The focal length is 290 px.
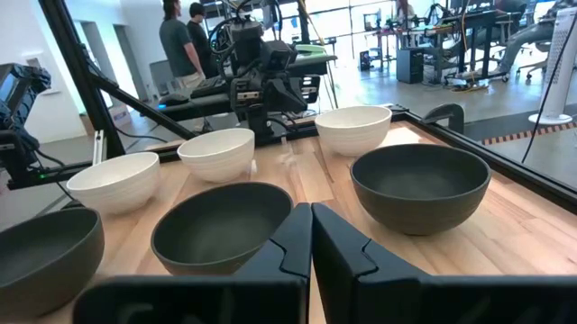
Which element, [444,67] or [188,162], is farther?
[444,67]

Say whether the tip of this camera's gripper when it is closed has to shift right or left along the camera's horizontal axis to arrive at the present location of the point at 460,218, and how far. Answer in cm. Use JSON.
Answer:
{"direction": "right", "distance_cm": 17.1}

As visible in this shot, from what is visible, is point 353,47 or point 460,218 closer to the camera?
point 460,218

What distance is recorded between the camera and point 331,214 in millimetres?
94

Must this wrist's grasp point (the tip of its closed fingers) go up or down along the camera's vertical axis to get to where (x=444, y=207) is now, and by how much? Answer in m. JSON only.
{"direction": "down", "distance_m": 0.024}

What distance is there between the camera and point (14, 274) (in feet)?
1.174

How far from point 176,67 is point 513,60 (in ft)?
13.670

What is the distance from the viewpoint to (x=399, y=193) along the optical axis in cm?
40.2

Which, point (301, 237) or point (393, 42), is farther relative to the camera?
point (393, 42)

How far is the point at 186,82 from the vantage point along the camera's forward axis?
3339 mm

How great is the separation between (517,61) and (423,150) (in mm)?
4862

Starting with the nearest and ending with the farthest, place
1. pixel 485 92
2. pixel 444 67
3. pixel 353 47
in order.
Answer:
pixel 485 92
pixel 444 67
pixel 353 47

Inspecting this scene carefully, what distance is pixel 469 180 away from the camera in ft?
1.117

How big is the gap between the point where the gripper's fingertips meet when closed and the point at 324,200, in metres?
0.352

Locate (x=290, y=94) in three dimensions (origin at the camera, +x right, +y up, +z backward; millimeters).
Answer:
(8, 125, -524)

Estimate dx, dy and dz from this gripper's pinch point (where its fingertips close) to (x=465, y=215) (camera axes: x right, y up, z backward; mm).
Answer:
(176, -35, -193)

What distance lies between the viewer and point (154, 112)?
684 mm

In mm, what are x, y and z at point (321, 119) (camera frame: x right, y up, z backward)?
(76, 96, -632)

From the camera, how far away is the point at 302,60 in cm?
110.0

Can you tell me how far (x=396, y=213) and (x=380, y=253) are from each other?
26.3 cm

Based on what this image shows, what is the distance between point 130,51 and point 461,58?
4976mm

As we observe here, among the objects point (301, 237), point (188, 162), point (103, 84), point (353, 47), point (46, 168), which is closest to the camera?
point (301, 237)

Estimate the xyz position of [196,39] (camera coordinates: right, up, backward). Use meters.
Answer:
(-0.975, 1.369, -3.195)

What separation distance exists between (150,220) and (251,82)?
29.2cm

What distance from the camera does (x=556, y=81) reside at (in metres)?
2.494

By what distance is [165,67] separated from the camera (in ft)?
14.906

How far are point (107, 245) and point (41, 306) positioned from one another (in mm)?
135
